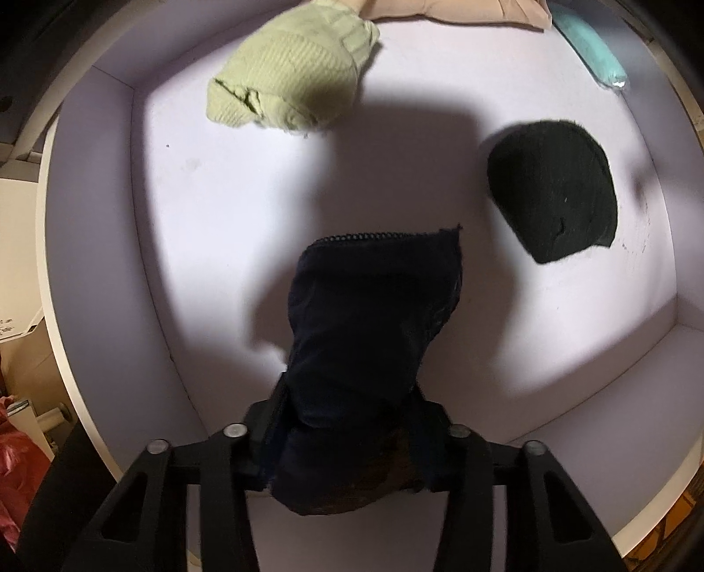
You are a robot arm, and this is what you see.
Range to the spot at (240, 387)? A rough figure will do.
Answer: 14 centimetres.
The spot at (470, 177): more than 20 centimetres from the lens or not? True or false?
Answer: False.
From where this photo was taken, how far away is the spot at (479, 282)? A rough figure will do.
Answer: 12 centimetres.
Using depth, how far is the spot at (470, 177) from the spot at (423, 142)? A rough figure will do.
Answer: 3 centimetres.
